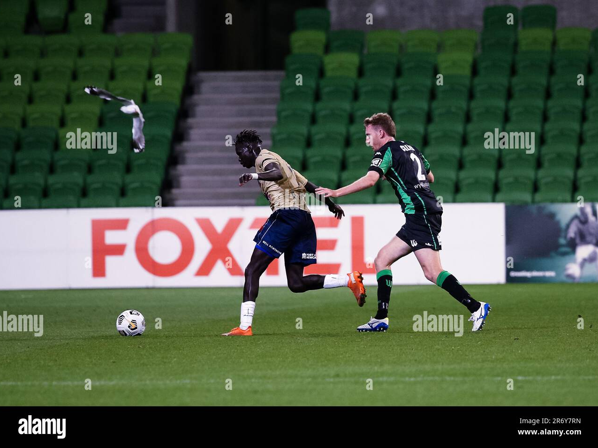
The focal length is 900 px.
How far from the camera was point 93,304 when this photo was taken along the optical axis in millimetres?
11963

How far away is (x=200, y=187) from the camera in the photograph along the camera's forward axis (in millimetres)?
17345

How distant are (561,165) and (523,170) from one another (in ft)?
2.73

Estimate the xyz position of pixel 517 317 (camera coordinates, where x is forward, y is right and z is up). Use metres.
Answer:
(9.41, 2.28, -0.98)

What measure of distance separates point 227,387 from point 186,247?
9.26 meters

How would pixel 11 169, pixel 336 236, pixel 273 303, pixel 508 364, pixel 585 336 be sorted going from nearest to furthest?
pixel 508 364
pixel 585 336
pixel 273 303
pixel 336 236
pixel 11 169

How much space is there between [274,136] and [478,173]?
12.8 feet

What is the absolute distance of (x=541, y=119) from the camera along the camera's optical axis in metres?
16.8

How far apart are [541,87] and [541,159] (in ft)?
6.55

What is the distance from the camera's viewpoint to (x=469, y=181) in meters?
15.4

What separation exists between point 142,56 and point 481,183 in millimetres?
7987

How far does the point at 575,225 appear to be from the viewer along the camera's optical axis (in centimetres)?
1404

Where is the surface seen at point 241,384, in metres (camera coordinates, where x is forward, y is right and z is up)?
(5.41, -0.34, -0.97)

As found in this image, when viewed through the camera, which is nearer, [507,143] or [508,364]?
[508,364]

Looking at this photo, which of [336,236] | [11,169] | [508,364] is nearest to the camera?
[508,364]

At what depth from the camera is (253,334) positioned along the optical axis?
8211 mm

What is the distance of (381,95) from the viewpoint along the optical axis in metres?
17.6

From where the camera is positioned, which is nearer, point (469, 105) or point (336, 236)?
point (336, 236)

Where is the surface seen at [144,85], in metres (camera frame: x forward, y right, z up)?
(18.31, -3.13, 2.82)

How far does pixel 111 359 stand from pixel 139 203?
29.6 feet

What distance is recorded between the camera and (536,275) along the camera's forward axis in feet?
46.6

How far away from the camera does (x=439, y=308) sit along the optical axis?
34.9 ft

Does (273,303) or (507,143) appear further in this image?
(507,143)
